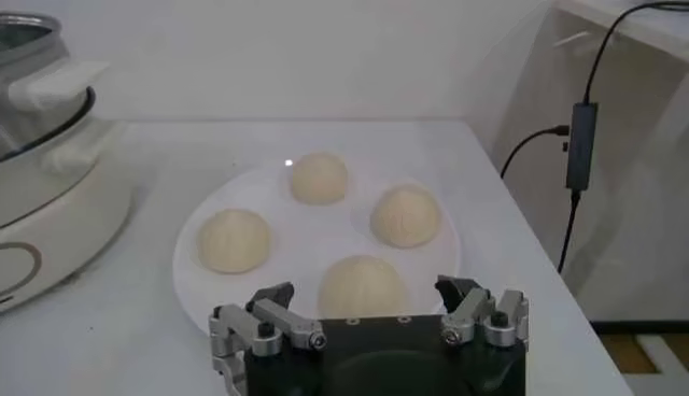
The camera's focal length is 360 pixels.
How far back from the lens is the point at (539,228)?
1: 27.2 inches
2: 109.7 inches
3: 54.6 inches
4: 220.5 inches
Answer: 1
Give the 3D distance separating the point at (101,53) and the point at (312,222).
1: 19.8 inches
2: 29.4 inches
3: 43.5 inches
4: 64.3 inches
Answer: 1
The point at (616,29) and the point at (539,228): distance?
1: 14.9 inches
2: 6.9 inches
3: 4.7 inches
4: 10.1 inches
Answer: 1
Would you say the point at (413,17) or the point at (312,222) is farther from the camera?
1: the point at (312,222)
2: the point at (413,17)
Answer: 2
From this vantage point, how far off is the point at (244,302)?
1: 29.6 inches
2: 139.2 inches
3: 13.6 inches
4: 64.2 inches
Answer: 3
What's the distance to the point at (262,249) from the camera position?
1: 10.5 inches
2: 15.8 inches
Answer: 2
